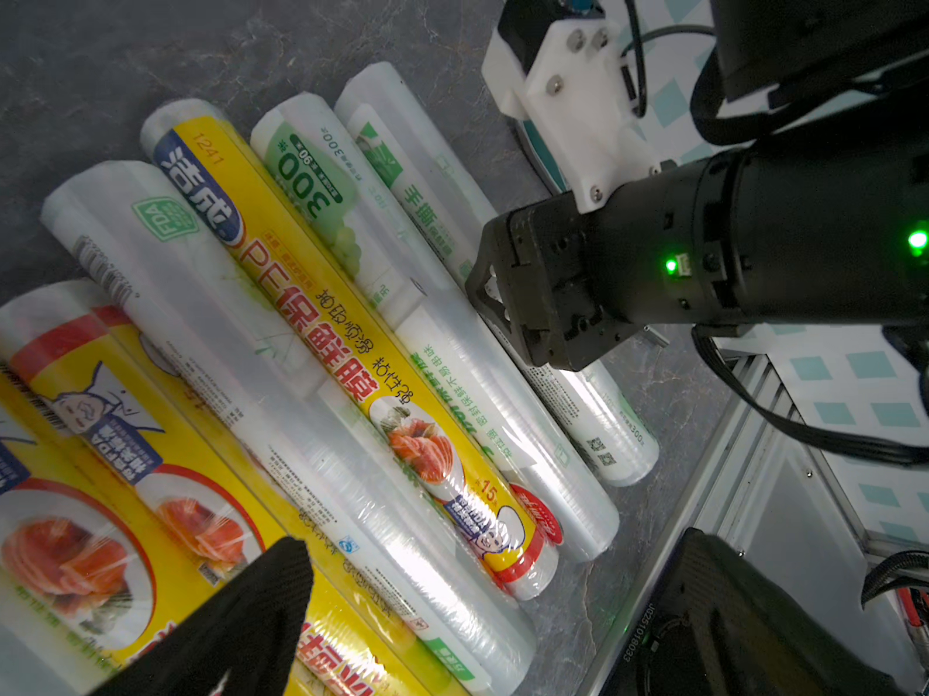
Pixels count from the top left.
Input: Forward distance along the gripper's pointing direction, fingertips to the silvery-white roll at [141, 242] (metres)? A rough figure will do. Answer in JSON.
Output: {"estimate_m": 0.10}
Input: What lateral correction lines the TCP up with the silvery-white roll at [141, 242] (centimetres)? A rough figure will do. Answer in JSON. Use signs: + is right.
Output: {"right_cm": -14}
